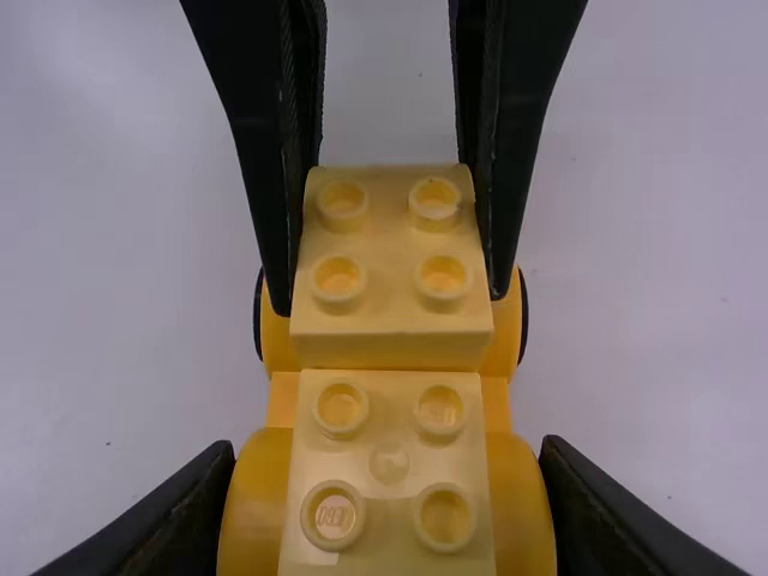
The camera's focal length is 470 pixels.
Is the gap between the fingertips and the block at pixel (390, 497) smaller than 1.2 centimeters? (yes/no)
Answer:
No.
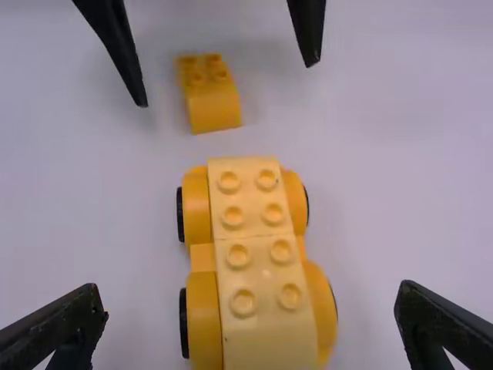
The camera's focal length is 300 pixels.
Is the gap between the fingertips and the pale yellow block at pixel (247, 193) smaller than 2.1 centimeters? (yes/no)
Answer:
No.
